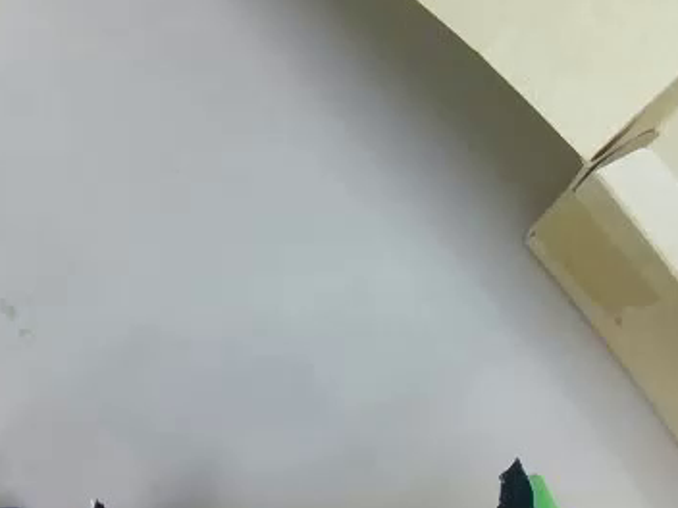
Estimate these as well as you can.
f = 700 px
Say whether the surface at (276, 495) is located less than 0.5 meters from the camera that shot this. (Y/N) Y.
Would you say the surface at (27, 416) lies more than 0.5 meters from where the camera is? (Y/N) N.
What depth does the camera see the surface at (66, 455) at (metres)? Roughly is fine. 0.24 meters.
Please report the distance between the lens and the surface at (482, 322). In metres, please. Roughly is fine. 0.25 meters.
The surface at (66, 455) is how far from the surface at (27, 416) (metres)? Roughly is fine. 0.02 meters.
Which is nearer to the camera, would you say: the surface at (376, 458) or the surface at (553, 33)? The surface at (553, 33).
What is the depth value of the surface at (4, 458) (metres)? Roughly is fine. 0.24 meters.
